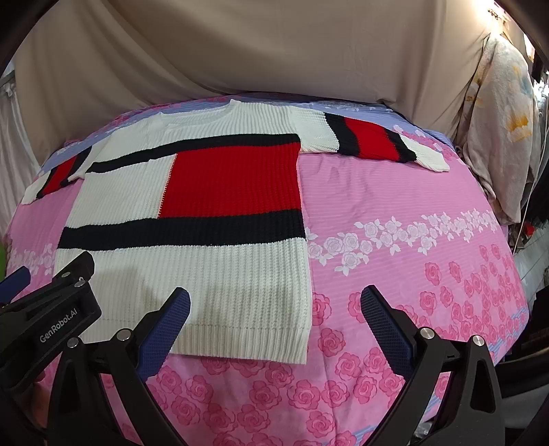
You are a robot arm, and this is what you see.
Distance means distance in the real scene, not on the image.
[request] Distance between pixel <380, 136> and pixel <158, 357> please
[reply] Around 22.5 in, point to point.
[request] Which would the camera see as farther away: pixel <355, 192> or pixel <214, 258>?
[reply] It's pixel <355, 192>.
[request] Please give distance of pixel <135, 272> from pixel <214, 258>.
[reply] Just about 4.5 in.
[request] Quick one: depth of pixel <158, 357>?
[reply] It's 2.7 in away.
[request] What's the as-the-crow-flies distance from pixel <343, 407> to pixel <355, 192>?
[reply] Straight line: 12.3 in.
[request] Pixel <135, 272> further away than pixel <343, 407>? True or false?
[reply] true
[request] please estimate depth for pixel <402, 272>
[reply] It's 10.0 in away.
